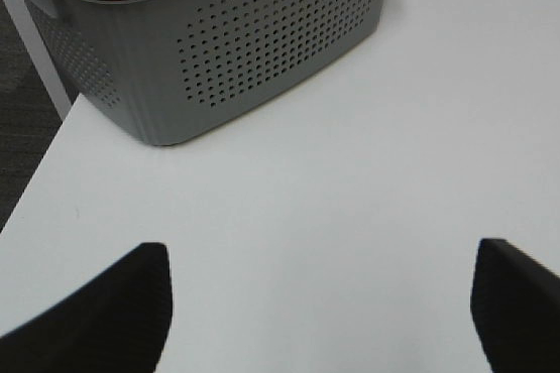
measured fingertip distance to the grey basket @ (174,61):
32.0 cm
